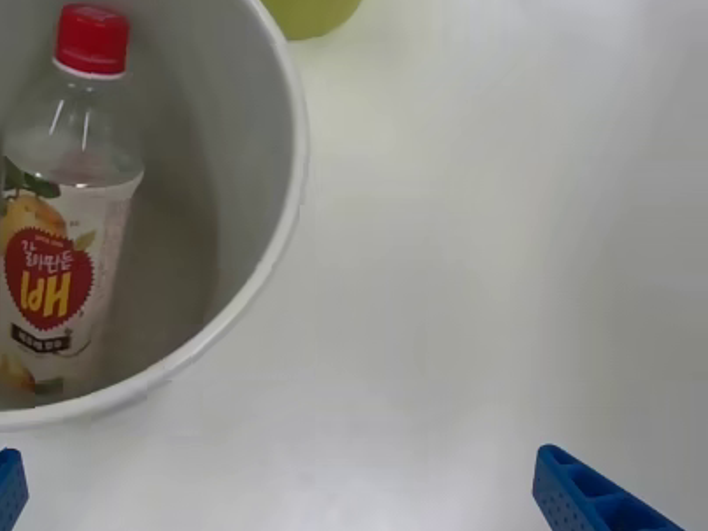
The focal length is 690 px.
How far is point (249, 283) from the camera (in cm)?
23.3
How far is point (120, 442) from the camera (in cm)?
43.0
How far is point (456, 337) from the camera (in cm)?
48.0
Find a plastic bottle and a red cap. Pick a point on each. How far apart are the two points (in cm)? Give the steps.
Plastic bottle: pixel (72, 165), depth ≈ 32.2 cm
Red cap: pixel (84, 41), depth ≈ 31.1 cm
Offset in the image plane ≈ 5.6 cm
Depth offset = 32.2 - 31.1 = 1.1 cm
Straight-line distance = sqrt(offset in the image plane^2 + depth offset^2) = sqrt(5.6^2 + 1.1^2) = 5.7 cm
